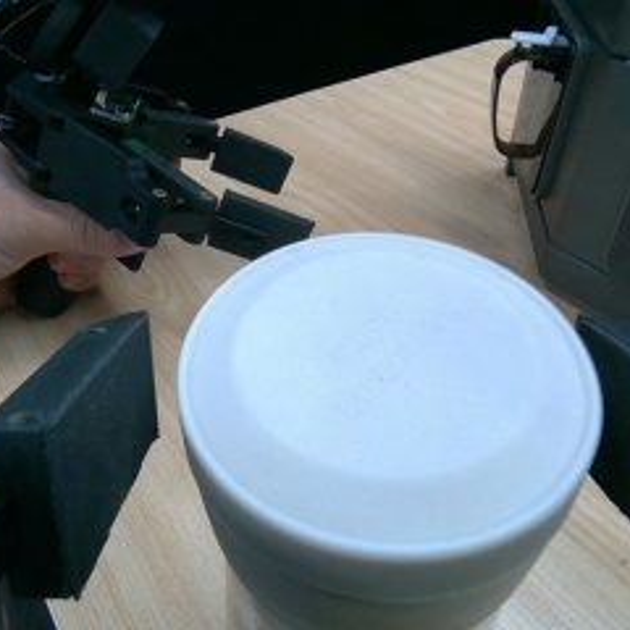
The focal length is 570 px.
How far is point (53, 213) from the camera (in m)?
0.21
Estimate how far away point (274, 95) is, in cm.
126.5
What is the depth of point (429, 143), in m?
0.39
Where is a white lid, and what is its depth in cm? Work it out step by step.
Pixel: (392, 381)
Edges: (179, 395), (597, 395)
Apparent size = 597 − 179 = 418 px
Physical size ≈ 4.2 cm
Depth = focal length × physical size ÷ apparent size = 570 × 4.2 ÷ 418 = 5.7 cm
